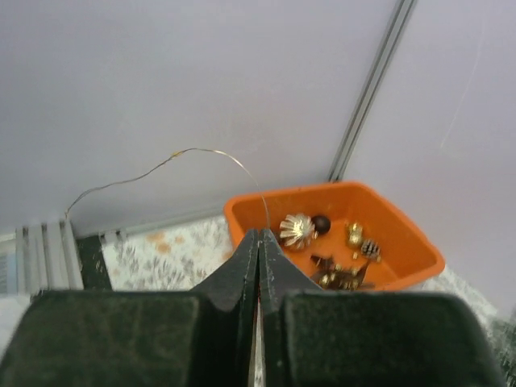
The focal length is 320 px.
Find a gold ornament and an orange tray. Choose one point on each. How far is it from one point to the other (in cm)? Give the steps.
Gold ornament: at (298, 233), depth ~ 64.2 cm
Orange tray: at (411, 260), depth ~ 65.0 cm
Offset across the image ~ 24.2 cm
Depth offset = 65.0 - 64.2 = 0.8 cm
Total distance = sqrt(offset across the image**2 + depth offset**2) = sqrt(24.2**2 + 0.8**2) = 24.2 cm
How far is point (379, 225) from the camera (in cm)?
72.2
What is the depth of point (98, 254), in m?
0.59
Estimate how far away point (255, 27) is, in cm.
58.1
